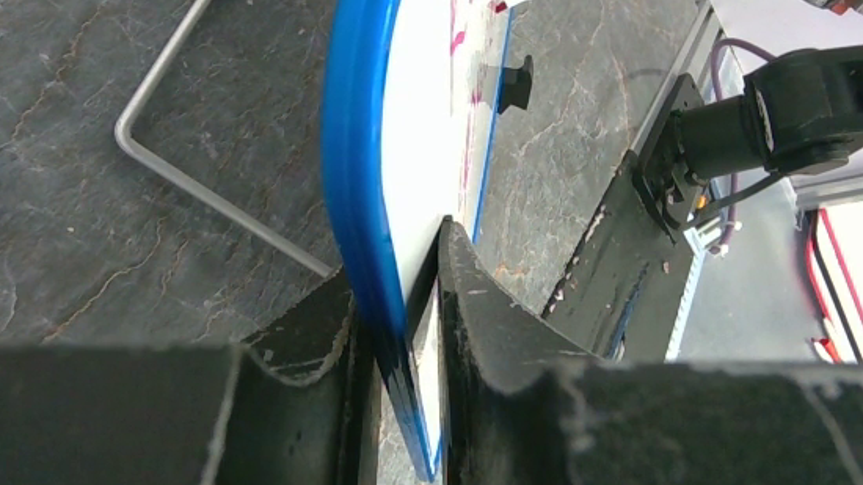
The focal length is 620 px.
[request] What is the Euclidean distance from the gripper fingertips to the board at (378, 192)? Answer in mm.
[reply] 82 mm
